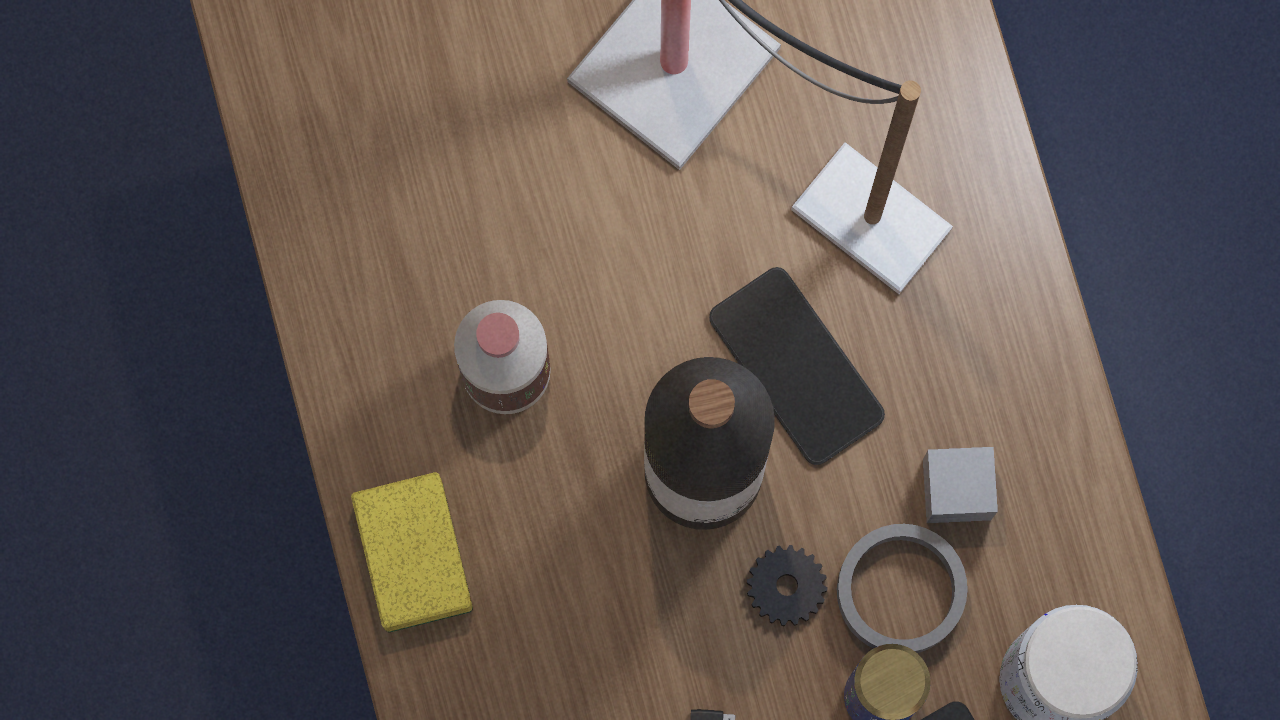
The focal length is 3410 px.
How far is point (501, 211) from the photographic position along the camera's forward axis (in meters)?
2.565

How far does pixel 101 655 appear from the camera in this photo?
332.9 centimetres

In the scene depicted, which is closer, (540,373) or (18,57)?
(540,373)

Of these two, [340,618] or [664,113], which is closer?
[664,113]

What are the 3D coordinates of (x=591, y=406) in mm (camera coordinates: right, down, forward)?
(-36, 35, 2538)

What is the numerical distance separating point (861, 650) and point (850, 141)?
1.261 feet

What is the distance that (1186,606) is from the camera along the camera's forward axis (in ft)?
10.947

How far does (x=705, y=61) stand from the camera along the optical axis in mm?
2569

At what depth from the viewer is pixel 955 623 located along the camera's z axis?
2.485 meters

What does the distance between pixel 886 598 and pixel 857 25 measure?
0.437 m

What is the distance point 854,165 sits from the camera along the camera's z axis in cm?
255.5

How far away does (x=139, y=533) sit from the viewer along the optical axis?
10.993ft

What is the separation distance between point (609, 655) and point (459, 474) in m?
0.175

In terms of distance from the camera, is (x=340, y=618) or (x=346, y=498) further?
(x=340, y=618)

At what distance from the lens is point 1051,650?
235.4 centimetres

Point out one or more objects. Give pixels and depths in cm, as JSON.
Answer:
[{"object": "bottle", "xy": [502, 356], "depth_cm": 240.3}, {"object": "jar", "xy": [1069, 667], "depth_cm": 235.2}]

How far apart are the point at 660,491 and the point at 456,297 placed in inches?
9.61

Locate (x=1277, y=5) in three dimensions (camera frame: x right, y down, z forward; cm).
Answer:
(64.4, -35.8, 344.4)
